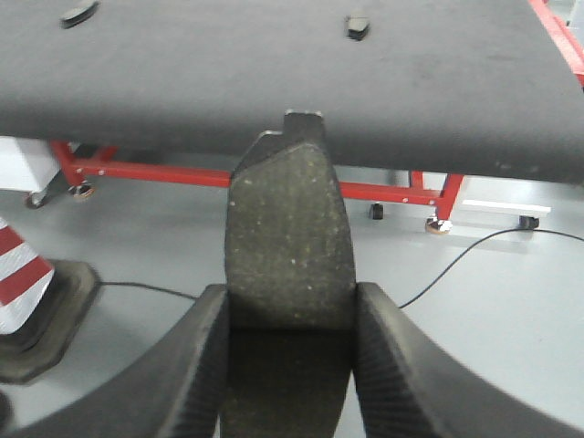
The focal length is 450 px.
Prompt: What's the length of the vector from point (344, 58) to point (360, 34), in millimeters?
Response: 79 mm.

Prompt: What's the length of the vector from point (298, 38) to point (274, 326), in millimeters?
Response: 727 mm.

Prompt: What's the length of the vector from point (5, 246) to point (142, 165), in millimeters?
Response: 629 mm.

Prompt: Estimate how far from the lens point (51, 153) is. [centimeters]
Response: 166.8 cm.

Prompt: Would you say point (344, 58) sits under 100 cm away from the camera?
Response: Yes.

